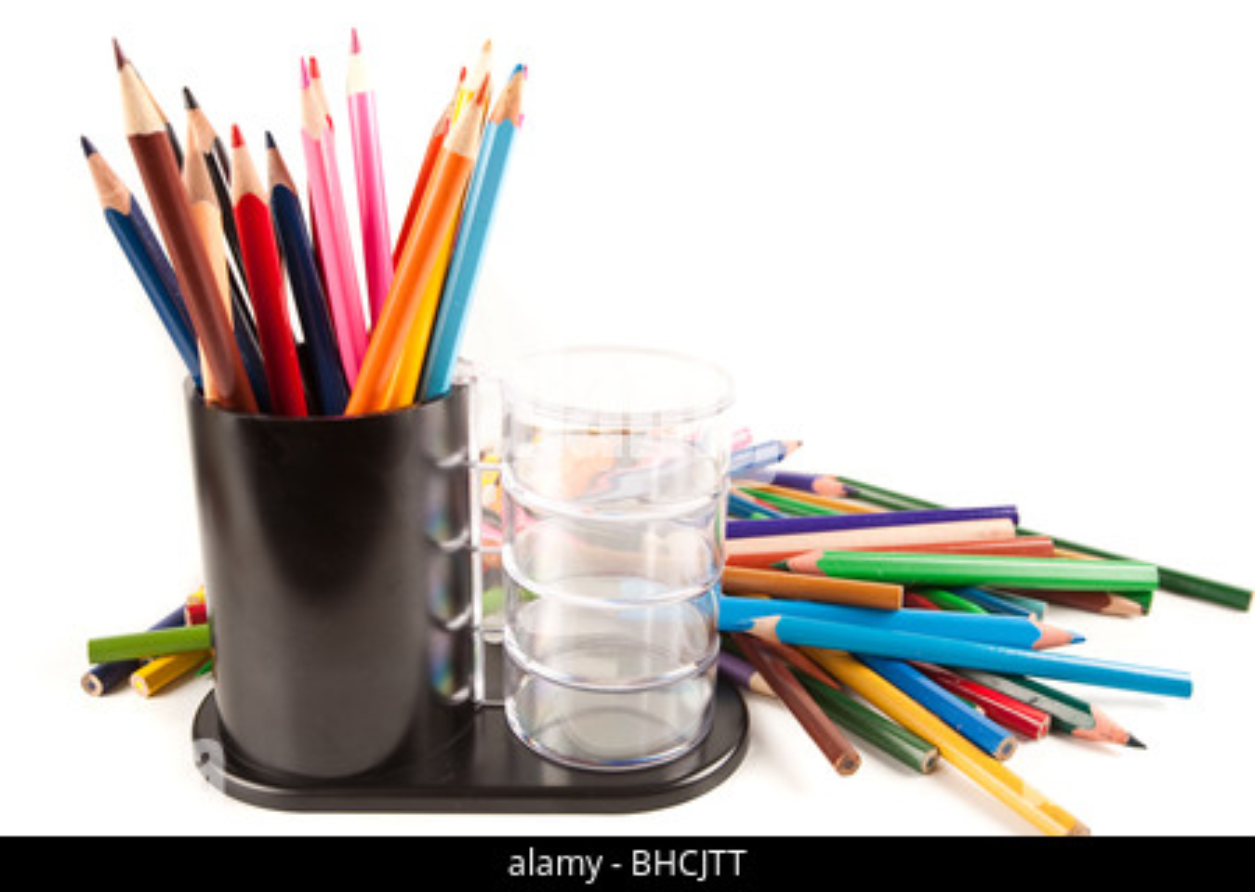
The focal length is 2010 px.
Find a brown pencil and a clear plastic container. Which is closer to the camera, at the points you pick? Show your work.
Brown pencil: pixel (182, 238), depth ≈ 46.4 cm
Clear plastic container: pixel (614, 550), depth ≈ 56.2 cm
Comparison: 46.4 < 56.2
Answer: brown pencil
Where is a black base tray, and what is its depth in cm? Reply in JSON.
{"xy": [483, 776], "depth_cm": 53.4}
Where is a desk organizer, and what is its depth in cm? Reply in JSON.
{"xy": [372, 631], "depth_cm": 51.7}
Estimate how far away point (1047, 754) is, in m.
0.57
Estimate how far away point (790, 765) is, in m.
0.56
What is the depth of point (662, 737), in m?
0.55
